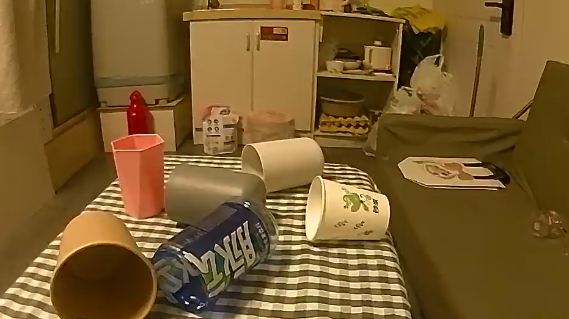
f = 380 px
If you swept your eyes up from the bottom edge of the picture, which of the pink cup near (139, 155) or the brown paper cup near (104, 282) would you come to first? the brown paper cup
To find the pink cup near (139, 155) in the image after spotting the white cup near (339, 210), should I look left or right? left
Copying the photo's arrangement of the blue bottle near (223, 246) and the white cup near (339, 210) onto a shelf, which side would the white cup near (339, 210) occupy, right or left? right
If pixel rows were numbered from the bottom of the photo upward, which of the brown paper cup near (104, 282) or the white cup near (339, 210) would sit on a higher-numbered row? the white cup
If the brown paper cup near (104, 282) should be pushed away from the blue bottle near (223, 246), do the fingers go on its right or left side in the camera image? right
